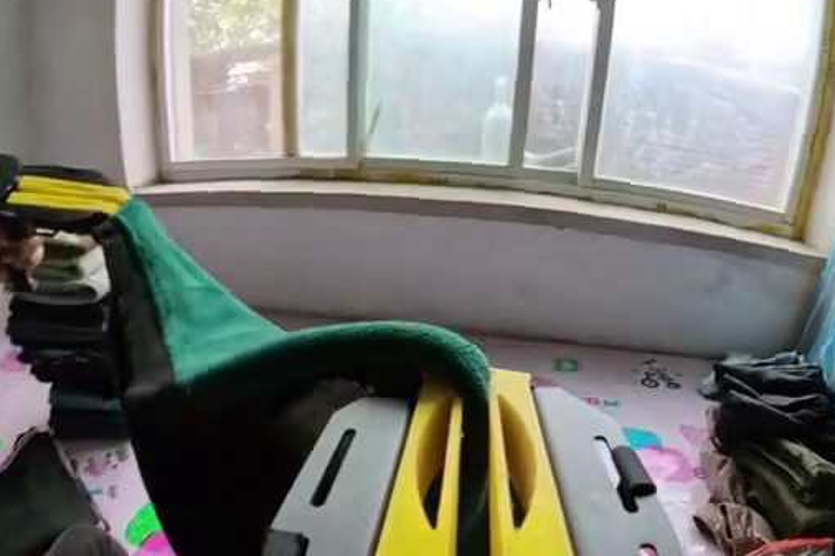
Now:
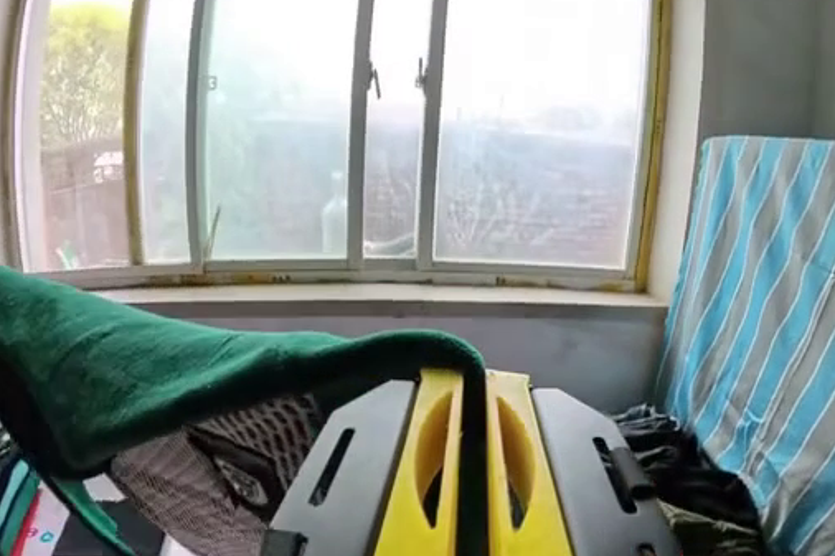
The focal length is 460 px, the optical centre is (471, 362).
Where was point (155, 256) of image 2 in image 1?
[309, 149]
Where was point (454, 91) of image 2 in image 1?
[625, 9]
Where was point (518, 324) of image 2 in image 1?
[676, 251]
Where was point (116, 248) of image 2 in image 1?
[268, 140]
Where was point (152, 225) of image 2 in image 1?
[306, 119]
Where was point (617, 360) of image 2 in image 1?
[768, 303]
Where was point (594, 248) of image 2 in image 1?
[756, 187]
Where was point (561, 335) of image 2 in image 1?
[717, 269]
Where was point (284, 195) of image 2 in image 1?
[445, 97]
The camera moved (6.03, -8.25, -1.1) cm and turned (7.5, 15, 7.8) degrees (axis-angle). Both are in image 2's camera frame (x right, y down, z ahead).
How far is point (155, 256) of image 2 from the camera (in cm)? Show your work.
Same point in image 1: (309, 149)
Lens distortion: too large to triangulate
Depth by eye: about 125.1 cm
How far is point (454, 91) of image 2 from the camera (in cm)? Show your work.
Same point in image 1: (625, 9)
Lens distortion: too large to triangulate
Depth by eye: about 127.9 cm
